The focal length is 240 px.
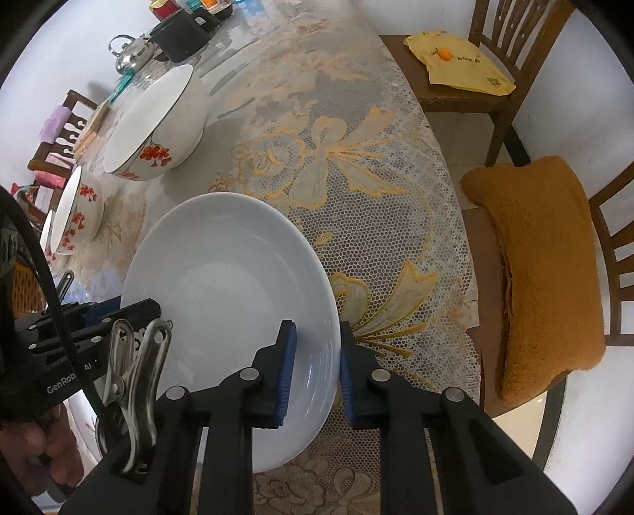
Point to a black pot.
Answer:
[181, 32]

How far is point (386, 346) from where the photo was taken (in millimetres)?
122

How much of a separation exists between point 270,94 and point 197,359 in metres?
0.229

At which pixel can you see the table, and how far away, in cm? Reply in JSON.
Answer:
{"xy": [356, 221], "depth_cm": 13.9}

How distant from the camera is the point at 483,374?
0.338 meters

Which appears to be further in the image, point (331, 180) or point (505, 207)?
point (505, 207)

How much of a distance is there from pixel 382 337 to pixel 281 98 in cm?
20.5

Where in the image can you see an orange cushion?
(547, 269)

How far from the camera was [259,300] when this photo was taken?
137 mm

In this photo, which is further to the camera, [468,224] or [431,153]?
[468,224]

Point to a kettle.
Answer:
(132,52)

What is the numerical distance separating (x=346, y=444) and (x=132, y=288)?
18.5 cm

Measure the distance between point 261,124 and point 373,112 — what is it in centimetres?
9.2

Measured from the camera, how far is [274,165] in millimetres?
163

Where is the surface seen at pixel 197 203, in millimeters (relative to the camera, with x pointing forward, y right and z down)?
(138, -76, -39)

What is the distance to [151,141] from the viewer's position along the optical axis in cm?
13.0

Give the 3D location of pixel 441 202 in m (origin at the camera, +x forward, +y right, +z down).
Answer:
(0.128, 0.074, -0.037)

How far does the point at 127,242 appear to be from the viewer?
201mm

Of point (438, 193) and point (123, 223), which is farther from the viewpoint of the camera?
point (123, 223)

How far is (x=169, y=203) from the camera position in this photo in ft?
0.619

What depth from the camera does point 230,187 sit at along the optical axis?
0.558 feet
